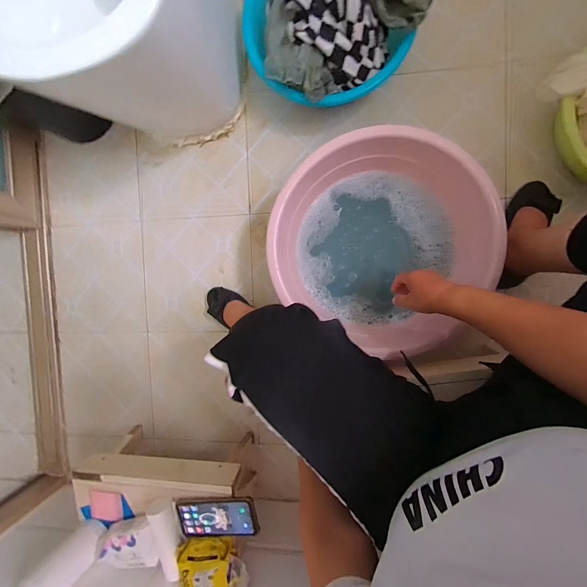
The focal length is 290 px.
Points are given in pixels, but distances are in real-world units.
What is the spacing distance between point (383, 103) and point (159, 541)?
1.06 m

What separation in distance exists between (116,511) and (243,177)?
0.79 meters

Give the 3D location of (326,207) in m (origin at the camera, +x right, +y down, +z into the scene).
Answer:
(0.074, -0.189, 0.642)

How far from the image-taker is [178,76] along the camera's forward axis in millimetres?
528

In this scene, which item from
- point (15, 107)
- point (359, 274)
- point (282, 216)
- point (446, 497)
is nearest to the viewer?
point (446, 497)

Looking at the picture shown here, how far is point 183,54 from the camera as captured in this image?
0.51 m

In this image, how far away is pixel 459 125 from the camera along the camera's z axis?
0.69 meters

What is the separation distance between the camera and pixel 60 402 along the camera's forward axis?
82.1cm

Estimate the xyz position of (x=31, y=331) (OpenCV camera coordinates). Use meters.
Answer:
(-0.727, 0.106, 0.806)

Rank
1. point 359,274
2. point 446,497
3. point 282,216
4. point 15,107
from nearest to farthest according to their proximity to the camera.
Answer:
point 446,497 → point 282,216 → point 359,274 → point 15,107

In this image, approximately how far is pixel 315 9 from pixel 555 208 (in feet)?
2.05

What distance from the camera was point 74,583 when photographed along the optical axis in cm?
53.4

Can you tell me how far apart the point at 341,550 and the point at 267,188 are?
70.5cm

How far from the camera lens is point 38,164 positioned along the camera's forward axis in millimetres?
779

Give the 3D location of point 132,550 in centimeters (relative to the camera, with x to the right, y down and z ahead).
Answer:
(-30.4, 48.4, 54.7)

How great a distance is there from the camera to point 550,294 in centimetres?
64.5

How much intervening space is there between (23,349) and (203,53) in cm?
90.8

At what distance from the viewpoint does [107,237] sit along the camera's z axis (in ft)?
2.61

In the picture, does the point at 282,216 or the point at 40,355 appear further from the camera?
the point at 40,355

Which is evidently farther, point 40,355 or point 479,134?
point 40,355

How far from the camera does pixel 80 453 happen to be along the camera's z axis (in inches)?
32.14

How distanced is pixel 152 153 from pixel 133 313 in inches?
16.77
